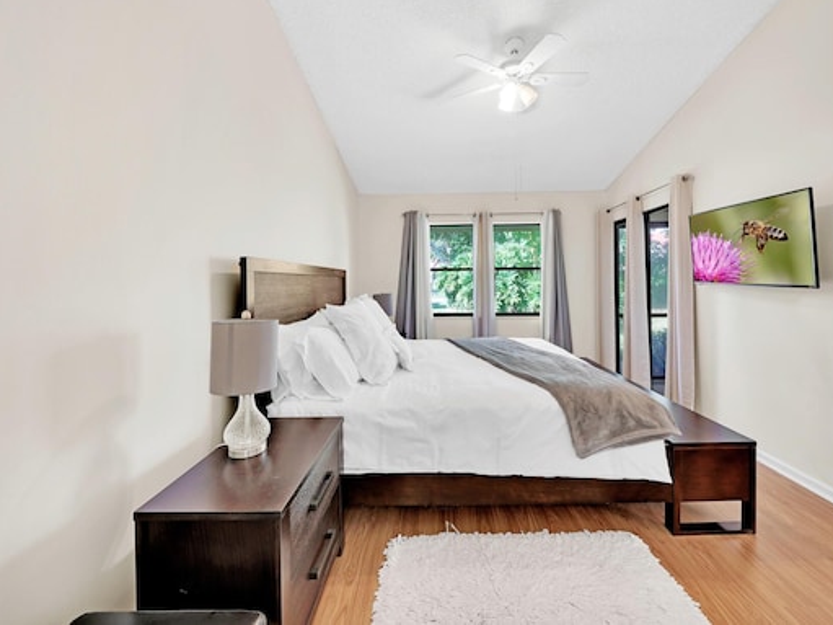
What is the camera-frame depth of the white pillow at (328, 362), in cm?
208.2
